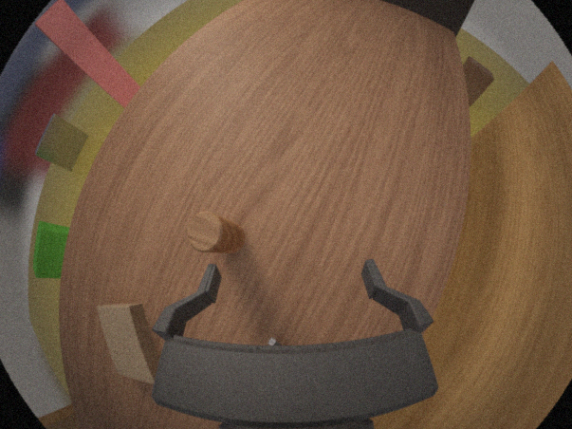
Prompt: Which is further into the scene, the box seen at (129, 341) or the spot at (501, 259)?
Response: the spot at (501, 259)

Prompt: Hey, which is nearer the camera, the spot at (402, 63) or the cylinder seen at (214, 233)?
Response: the cylinder seen at (214, 233)

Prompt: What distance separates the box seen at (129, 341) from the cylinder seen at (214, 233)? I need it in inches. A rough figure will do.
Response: about 7 inches

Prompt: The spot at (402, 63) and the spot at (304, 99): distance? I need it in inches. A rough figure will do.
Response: about 7 inches

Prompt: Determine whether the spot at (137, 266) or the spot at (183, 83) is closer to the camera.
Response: the spot at (137, 266)

